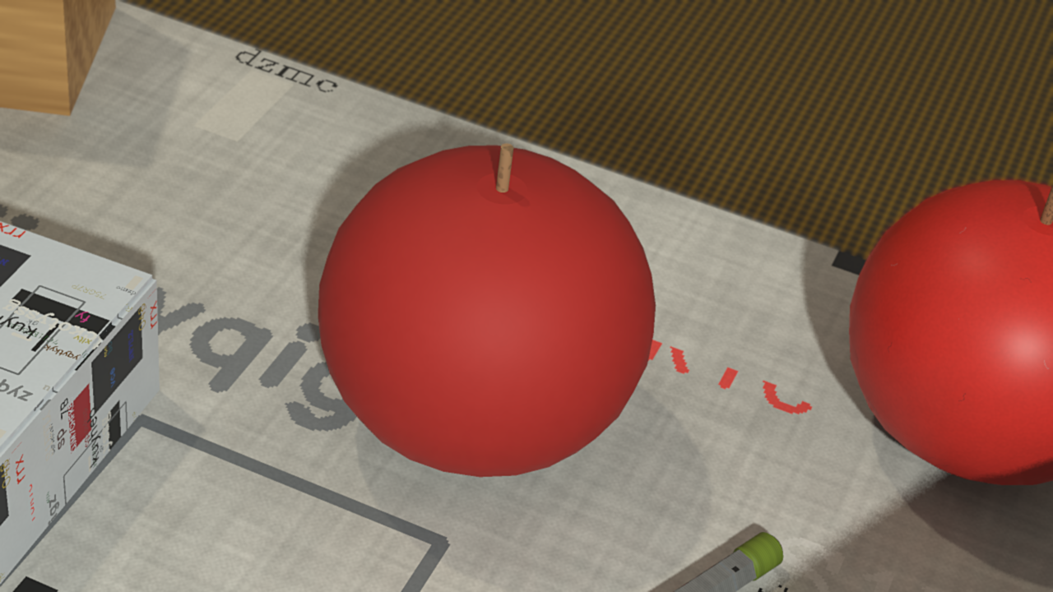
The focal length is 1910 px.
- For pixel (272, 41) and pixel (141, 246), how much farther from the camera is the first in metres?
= 1.270
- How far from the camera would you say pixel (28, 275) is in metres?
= 0.391
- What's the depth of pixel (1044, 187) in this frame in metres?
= 0.408
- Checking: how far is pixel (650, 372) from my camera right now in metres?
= 0.437
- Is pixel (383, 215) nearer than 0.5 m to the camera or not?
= Yes
